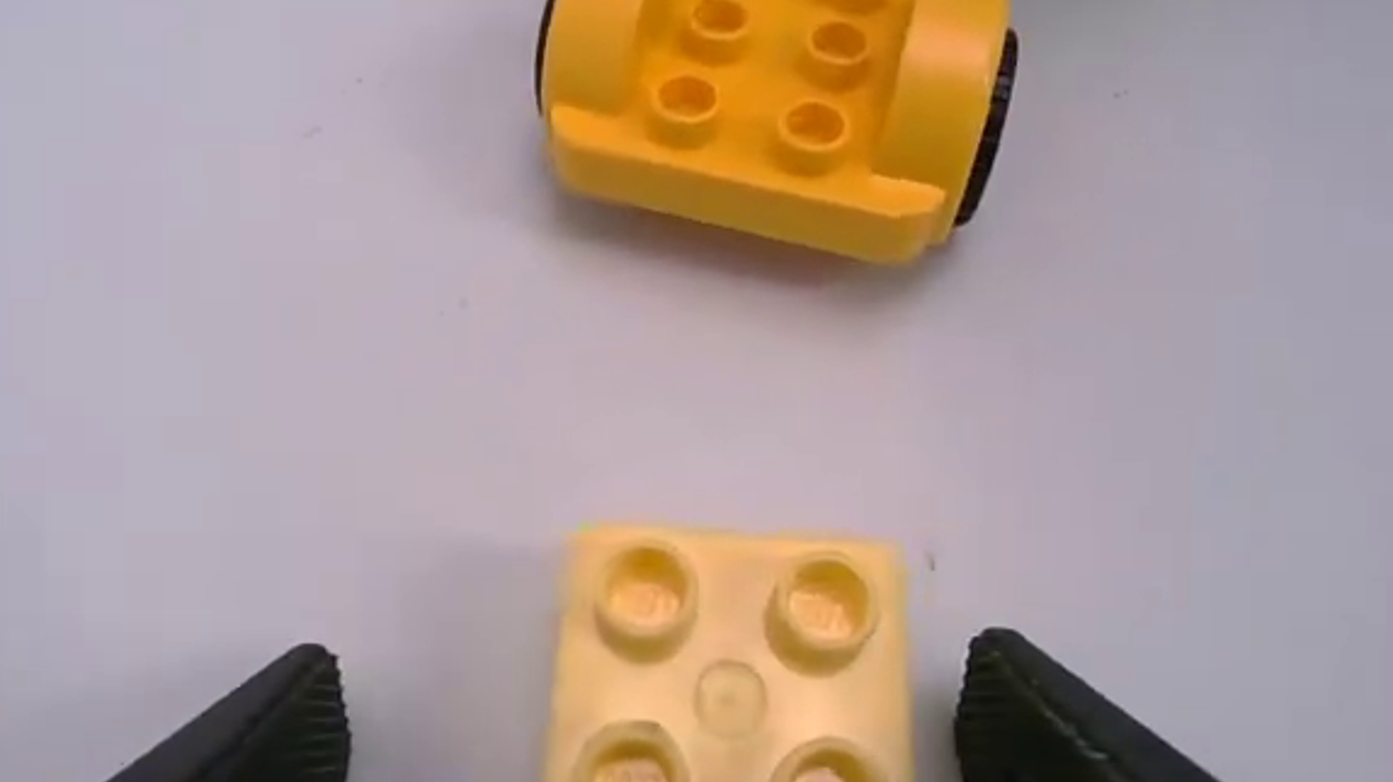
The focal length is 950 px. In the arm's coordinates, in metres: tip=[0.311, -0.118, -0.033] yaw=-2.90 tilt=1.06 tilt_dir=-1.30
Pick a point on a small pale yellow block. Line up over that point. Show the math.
Small pale yellow block: at (726, 705)
Going straight down, the gripper lands at: (654, 690)
Offset right in the picture ≈ 0.007 m
Offset up in the picture ≈ -0.005 m
Picture right, in the arm's axes = (cos(yaw), sin(yaw)) = (cos(-2.90), sin(-2.90)) = (-0.971, -0.239)
Picture up, in the arm's axes = (-sin(yaw), cos(yaw)) = (0.239, -0.971)
Move = offset right × picture right + offset up × picture up = 0.007 × (-0.971, -0.239) + (-0.005) × (0.239, -0.971) = (-0.008, 0.003) m
Target = tip + move = (0.311, -0.118) + (-0.008, 0.003) = (0.303, -0.115) m
Distance to move = √((-0.008)² + 0.003²) = 0.009 m
Lined up to begin with (within 0.02 m)? 0.009 < 0.02, so yes
